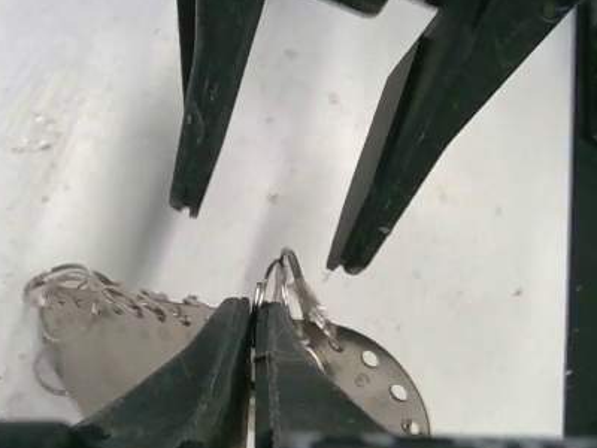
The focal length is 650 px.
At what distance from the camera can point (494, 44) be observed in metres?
0.14

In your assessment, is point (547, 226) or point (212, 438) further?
point (547, 226)

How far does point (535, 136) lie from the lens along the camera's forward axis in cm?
43.0

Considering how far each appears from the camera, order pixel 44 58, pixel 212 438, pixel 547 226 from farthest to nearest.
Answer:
pixel 547 226 > pixel 44 58 > pixel 212 438

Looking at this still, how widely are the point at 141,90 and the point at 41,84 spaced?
4.4 cm

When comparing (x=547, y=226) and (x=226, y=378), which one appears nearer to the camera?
(x=226, y=378)

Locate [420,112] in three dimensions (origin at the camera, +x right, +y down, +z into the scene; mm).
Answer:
(28, -25, 149)

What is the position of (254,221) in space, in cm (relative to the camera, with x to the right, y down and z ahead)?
(-2.1, -0.1, 30.3)

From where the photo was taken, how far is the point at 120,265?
26.4 centimetres

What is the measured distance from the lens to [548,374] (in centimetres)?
35.6

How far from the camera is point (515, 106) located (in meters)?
0.43

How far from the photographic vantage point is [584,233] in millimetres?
415

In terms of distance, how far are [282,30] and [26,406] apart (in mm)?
233

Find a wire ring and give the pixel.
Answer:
(287, 281)

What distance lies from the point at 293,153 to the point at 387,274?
78 millimetres

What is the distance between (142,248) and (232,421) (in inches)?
7.17

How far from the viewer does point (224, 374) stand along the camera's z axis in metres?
0.10

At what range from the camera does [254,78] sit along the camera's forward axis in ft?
1.10
